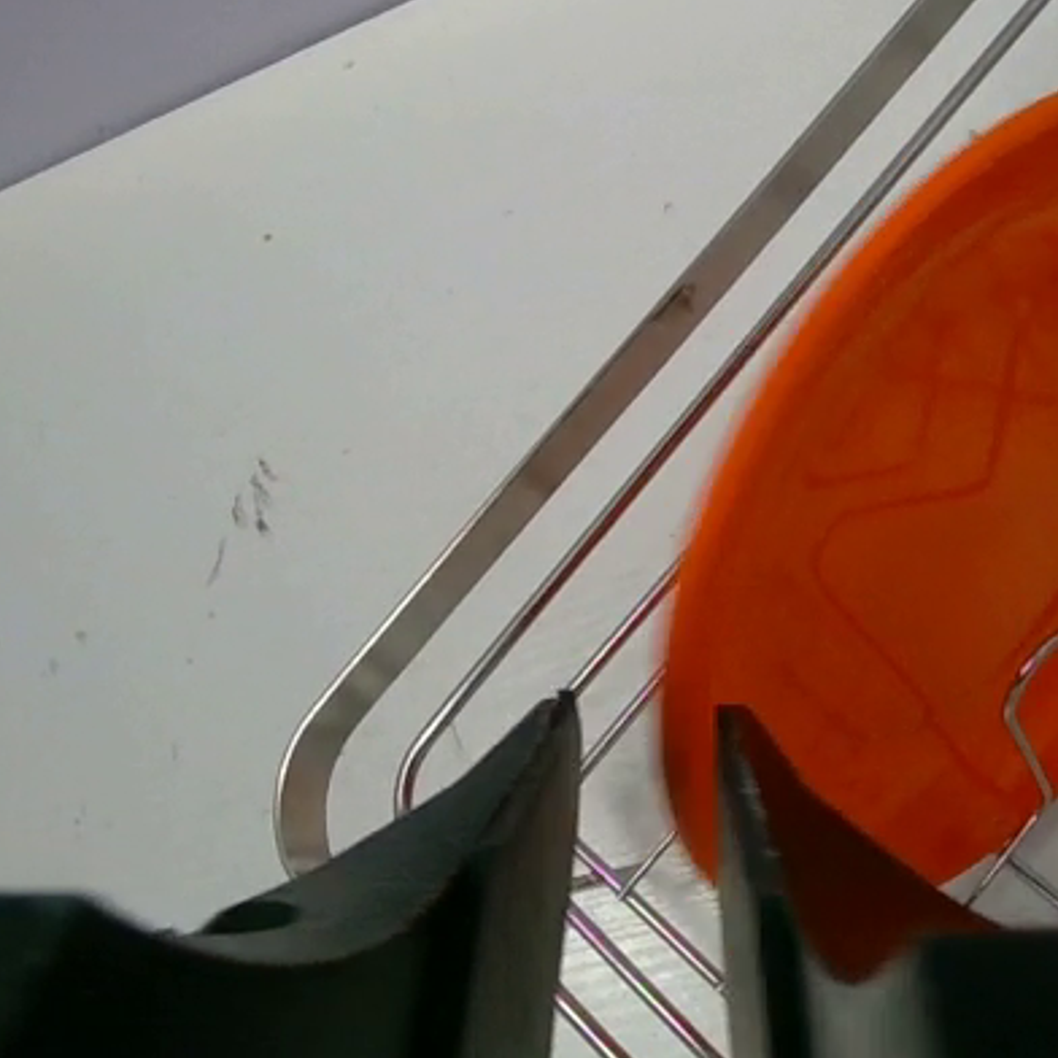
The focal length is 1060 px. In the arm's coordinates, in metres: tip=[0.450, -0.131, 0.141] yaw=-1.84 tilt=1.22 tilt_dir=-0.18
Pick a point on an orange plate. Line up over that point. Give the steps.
Orange plate: pixel (975, 452)
Going straight down, the gripper lands at: (645, 726)
Error right in the image ≈ 0.049 m
Error up in the image ≈ 0.046 m
Image right, in the arm's axes = (cos(yaw), sin(yaw)) = (cos(-1.84), sin(-1.84)) = (-0.266, -0.964)
Image up, in the arm's axes = (-sin(yaw), cos(yaw)) = (0.964, -0.266)
Move = error right * image right + error up * image up = 0.049 * (-0.266, -0.964) + 0.046 * (0.964, -0.266) = (0.031, -0.059) m
Goal = tip + move = (0.450, -0.131) + (0.031, -0.059) = (0.481, -0.190) m
Length of the move = sqrt(0.031^2 + (-0.059)^2) = 0.067 m
Lined up to begin with (within 0.02 m)? 0.067 >= 0.02, so no
